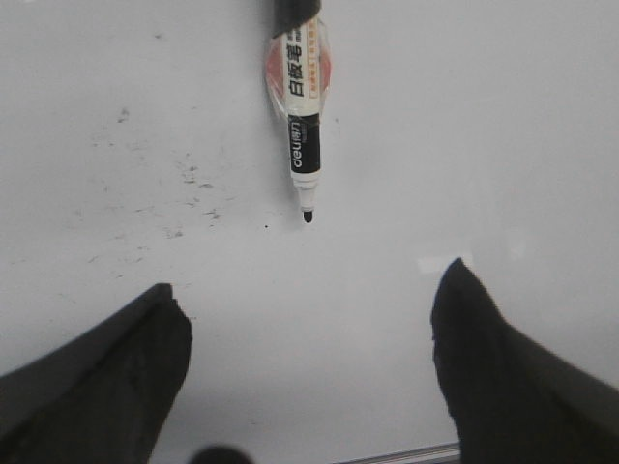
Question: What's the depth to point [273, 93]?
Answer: I'd estimate 21.2 centimeters.

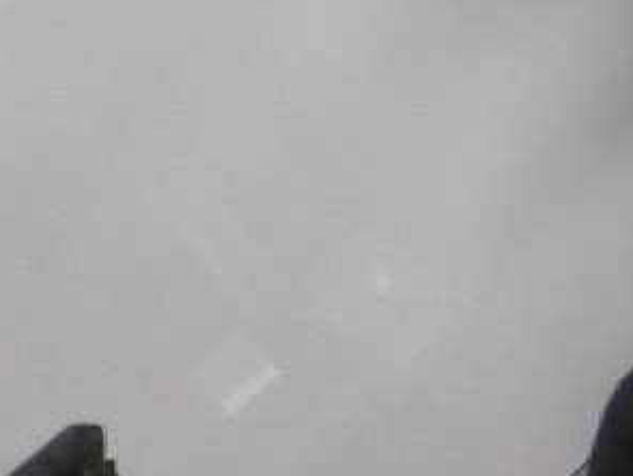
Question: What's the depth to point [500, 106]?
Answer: I'd estimate 36.7 centimeters.

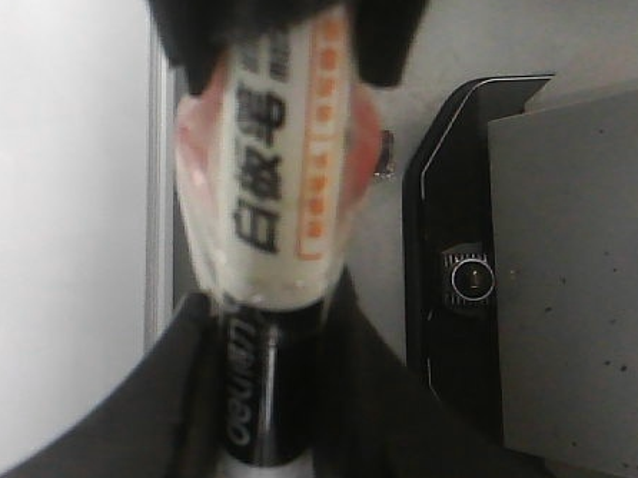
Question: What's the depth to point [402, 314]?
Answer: I'd estimate 97.3 centimeters.

